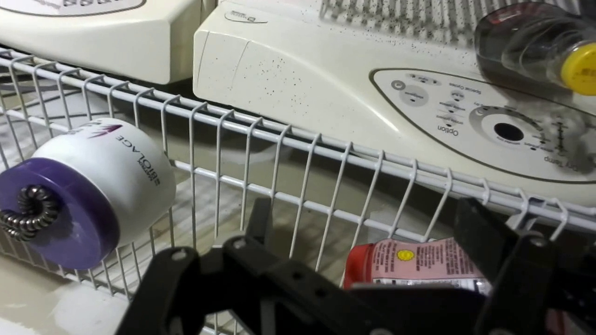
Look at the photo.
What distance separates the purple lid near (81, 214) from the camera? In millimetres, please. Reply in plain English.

It's about 234 millimeters away.

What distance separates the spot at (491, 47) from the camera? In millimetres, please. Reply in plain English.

It's about 412 millimeters away.

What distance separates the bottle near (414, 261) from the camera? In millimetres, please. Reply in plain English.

It's about 227 millimeters away.

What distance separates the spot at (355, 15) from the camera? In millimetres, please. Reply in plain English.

It's about 489 millimeters away.

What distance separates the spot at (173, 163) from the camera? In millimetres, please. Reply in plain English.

It's about 302 millimeters away.

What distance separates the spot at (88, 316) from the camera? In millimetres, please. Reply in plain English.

It's about 456 millimeters away.

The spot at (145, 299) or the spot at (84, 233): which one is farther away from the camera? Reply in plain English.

Looks like the spot at (84, 233).

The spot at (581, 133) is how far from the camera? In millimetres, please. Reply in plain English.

It's about 412 millimeters away.

